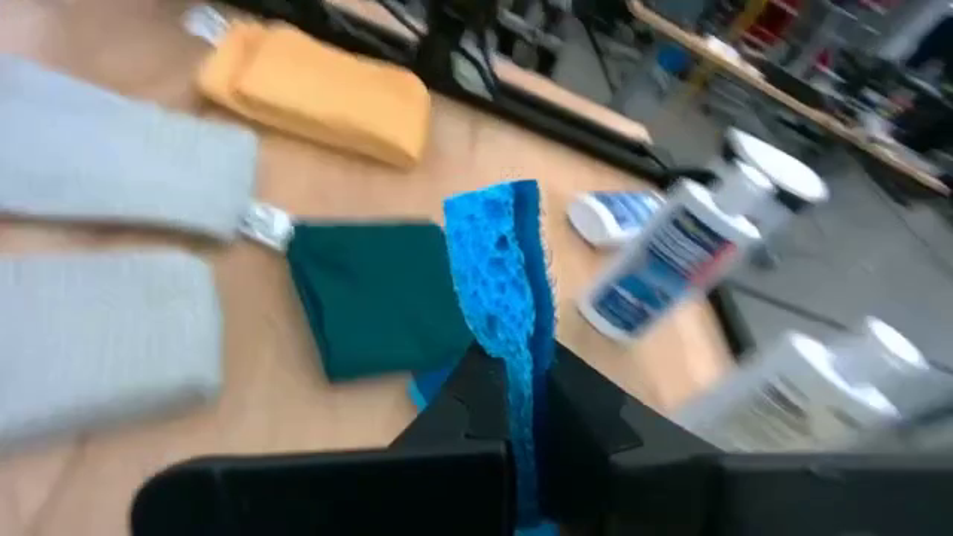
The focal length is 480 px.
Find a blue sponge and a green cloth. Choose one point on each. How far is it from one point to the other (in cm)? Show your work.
Blue sponge: at (495, 244), depth ~ 8.9 cm
Green cloth: at (368, 268), depth ~ 33.5 cm
Offset in the image plane ~ 7.9 cm
Depth offset = 33.5 - 8.9 = 24.6 cm
Distance = sqrt(offset in the image plane**2 + depth offset**2) = sqrt(7.9**2 + 24.6**2) = 25.8 cm
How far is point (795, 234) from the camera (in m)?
3.22
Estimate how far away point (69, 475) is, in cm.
21.7
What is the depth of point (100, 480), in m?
0.22
